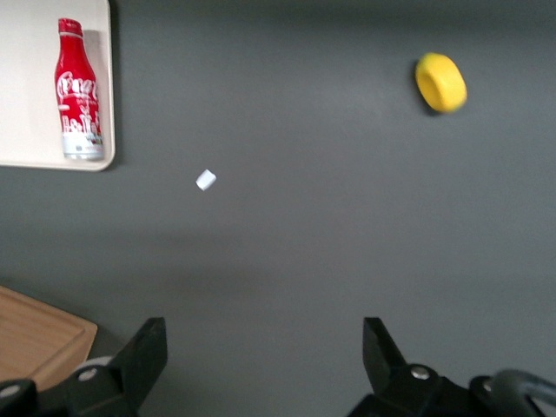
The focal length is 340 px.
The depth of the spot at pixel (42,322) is 20.3 inches.
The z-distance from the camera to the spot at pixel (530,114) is 19.8 inches.
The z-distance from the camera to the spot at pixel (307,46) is 19.2 inches.
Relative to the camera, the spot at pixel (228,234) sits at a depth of 21.1 inches.
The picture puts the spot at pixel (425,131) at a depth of 20.0 inches.
